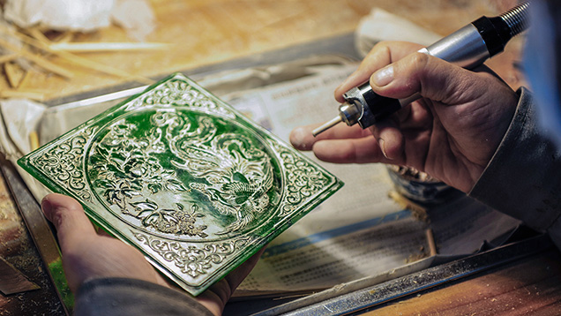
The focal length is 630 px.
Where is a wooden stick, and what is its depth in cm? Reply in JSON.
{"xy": [107, 47], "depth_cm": 66.3}
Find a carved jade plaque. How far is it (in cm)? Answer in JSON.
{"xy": [183, 180], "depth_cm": 43.6}
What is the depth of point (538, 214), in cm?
46.9
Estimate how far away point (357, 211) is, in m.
0.563
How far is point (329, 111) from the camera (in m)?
0.634
